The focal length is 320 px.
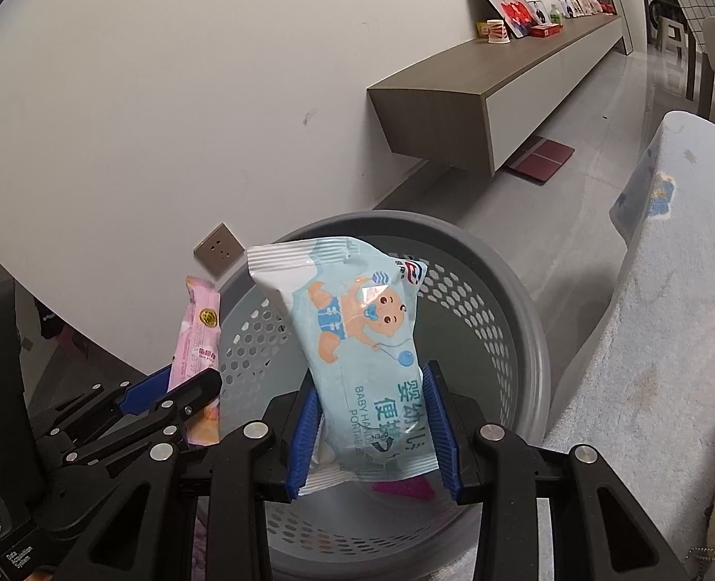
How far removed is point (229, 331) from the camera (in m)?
0.269

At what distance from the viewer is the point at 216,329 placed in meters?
0.213

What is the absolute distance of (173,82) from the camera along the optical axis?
16.52 inches

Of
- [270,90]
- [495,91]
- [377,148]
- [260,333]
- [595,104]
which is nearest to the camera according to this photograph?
[260,333]

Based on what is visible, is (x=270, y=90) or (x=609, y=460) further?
(x=270, y=90)

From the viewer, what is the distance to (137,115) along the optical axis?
0.407 m

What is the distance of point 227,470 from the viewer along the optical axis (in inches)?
2.40

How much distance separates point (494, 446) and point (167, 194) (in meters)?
0.645

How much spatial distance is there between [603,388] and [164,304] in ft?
2.393

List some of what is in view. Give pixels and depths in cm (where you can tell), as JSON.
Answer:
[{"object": "pale blue printed cloth", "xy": [693, 267]}, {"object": "basket", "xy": [532, 318], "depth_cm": 15.0}, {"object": "pink wrapper", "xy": [199, 334], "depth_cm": 19.8}]

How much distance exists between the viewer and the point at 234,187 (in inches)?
23.71

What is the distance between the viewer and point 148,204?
50.0 centimetres

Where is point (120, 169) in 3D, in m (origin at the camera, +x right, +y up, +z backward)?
(-0.440, 0.224, -0.433)

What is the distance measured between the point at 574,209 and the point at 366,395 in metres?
0.901

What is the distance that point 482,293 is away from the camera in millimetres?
200

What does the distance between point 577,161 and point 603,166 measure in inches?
3.83

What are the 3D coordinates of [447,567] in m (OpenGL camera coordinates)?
(0.042, -0.137, -0.108)

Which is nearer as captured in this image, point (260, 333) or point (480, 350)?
point (480, 350)
